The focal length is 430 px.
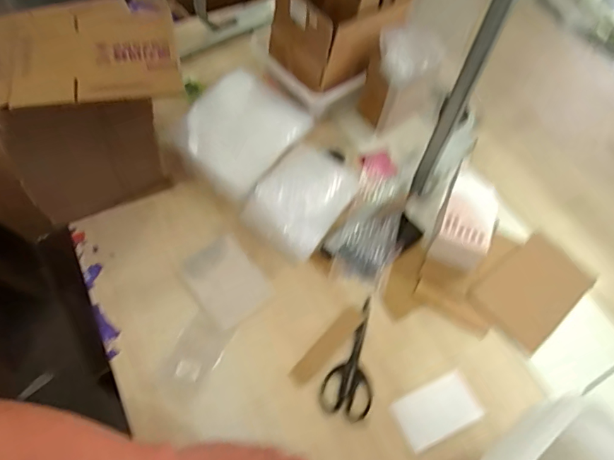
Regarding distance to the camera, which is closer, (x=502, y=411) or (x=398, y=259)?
(x=502, y=411)

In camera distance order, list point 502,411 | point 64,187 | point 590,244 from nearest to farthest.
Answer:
point 502,411 → point 64,187 → point 590,244

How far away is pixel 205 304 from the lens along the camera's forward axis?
781 mm

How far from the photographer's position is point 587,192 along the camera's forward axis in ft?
3.126

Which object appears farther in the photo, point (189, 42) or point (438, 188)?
point (189, 42)

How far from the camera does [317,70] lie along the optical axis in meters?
0.896

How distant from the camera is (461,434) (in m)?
0.689

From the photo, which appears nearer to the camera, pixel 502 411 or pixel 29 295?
pixel 502 411

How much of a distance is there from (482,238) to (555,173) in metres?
0.348

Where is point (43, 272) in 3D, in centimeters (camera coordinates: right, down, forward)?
(-77.6, 12.3, 127.4)

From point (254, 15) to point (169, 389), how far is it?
94.5cm

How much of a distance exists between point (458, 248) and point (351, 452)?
0.374 meters

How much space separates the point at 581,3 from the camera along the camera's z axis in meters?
1.356

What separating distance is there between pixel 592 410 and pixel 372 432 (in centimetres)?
30.1

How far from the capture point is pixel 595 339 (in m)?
0.781

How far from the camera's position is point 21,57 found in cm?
63.0

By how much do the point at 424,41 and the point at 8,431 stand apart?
0.916 meters

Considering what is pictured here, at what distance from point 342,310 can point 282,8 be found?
0.633 m

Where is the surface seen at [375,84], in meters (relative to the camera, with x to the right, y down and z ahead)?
(0.146, -0.313, 0.910)

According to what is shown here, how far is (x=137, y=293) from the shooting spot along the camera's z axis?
77.9cm

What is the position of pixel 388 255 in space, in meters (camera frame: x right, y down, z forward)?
(0.153, 0.047, 0.825)

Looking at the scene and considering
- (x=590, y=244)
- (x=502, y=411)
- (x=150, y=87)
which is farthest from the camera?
(x=590, y=244)

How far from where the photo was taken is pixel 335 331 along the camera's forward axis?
757mm
